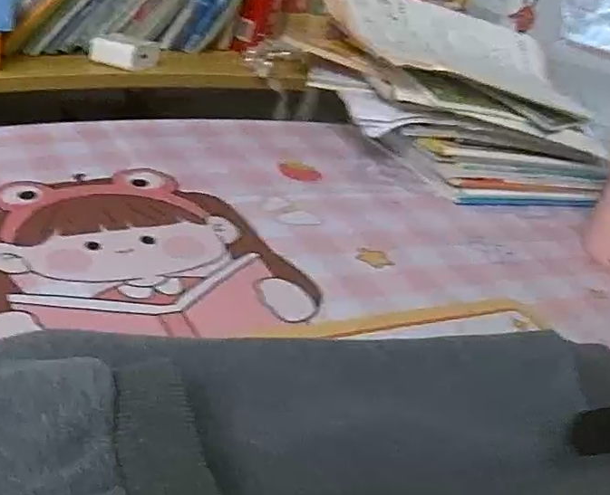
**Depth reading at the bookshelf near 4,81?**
55.2cm

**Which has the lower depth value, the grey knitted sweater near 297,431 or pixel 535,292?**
The grey knitted sweater near 297,431

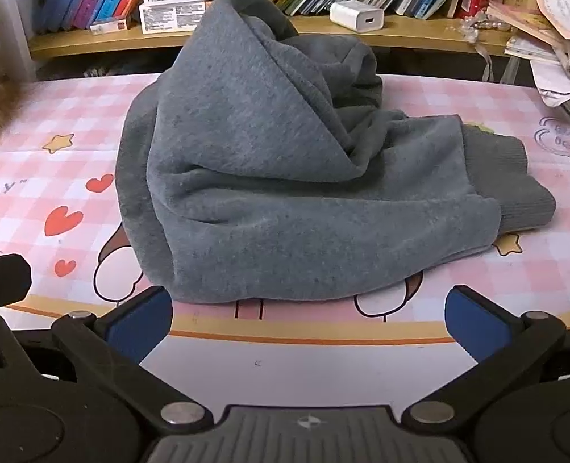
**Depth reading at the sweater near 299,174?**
22.9cm

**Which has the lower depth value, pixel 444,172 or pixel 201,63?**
Pixel 201,63

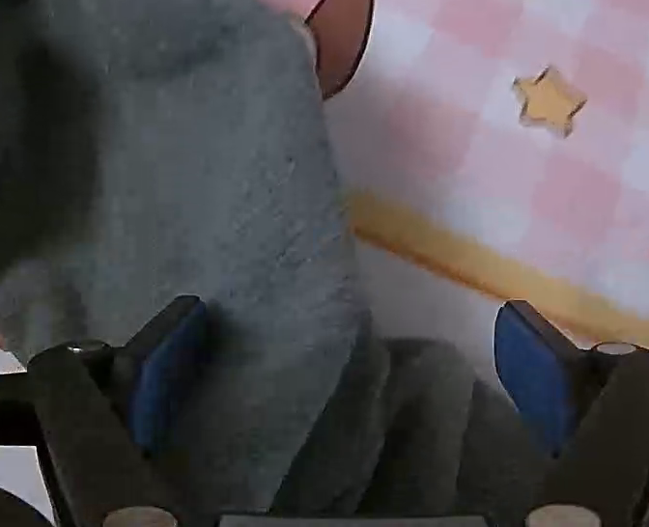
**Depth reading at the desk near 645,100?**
22.0cm

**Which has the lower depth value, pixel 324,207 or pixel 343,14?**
Pixel 324,207

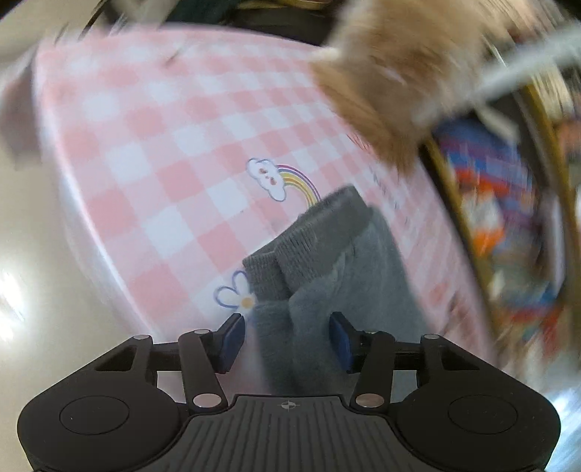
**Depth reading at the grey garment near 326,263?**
15.6cm

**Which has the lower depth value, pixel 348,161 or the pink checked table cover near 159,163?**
The pink checked table cover near 159,163

